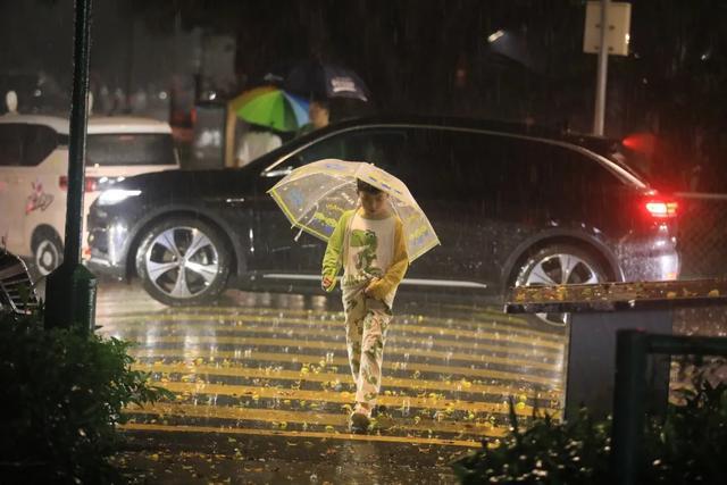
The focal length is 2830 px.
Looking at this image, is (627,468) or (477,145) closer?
(627,468)

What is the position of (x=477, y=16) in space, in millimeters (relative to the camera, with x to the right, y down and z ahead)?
(1862, -3687, 46094)

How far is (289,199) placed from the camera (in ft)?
63.2

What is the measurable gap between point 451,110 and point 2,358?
122 ft

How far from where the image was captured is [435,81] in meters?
47.8

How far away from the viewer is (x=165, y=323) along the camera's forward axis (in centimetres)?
2534

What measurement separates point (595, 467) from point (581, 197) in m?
17.1

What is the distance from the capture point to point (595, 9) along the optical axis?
33625 millimetres

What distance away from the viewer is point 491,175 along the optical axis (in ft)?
90.9

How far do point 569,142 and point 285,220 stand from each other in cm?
287

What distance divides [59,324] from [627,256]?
12.4 meters

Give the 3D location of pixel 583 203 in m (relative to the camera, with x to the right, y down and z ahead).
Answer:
(2.11, -0.37, 27.09)

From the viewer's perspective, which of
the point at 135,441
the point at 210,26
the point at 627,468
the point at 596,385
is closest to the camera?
the point at 627,468

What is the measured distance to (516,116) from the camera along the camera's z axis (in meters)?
48.6

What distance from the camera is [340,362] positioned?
22.3 metres

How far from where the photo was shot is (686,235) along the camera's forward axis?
34.9 m

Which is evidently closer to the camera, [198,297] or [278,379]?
[278,379]

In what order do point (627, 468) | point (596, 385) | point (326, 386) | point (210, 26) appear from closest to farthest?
point (627, 468) < point (596, 385) < point (326, 386) < point (210, 26)

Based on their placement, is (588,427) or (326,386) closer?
(588,427)

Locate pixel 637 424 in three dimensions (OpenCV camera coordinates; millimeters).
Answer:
(937, 621, 9656)

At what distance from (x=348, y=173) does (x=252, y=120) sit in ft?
77.5

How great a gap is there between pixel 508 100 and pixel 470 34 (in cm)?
229

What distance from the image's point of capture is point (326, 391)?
65.1ft
